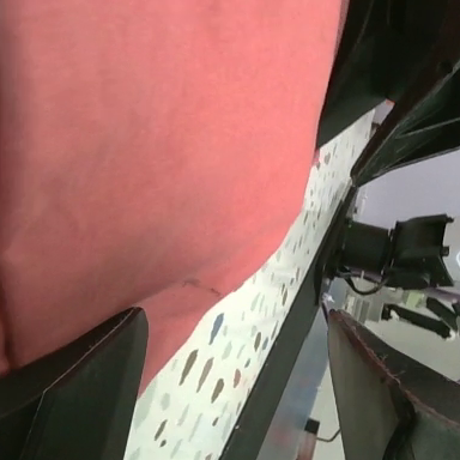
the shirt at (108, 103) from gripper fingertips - 7.4 centimetres
